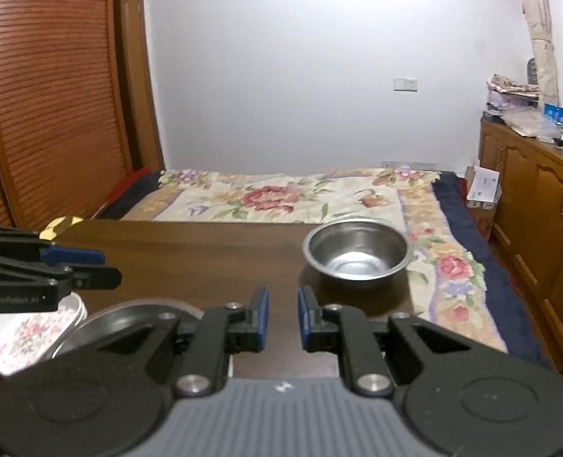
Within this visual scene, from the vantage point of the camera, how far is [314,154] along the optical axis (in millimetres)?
2253

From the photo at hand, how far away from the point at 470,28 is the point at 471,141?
0.87 meters

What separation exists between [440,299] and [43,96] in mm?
1487

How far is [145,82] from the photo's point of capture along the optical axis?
213.5cm

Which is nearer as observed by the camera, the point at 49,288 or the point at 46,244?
the point at 49,288

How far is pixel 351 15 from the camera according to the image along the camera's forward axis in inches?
66.98

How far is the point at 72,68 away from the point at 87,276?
1276 mm

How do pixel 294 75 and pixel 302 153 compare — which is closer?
pixel 294 75

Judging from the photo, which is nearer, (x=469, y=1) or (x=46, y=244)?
(x=46, y=244)

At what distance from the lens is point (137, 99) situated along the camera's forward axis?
6.804 feet

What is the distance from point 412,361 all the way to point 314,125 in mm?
2237

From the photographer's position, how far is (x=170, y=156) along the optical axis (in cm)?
253.4

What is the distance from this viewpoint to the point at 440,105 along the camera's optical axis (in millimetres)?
1852

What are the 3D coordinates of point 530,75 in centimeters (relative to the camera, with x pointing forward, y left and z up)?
(143.9, -178.5, 109.1)

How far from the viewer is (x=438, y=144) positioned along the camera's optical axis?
1.99m

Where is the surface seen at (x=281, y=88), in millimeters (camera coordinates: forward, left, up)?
(2067, 2, 1017)

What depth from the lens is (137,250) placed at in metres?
0.47
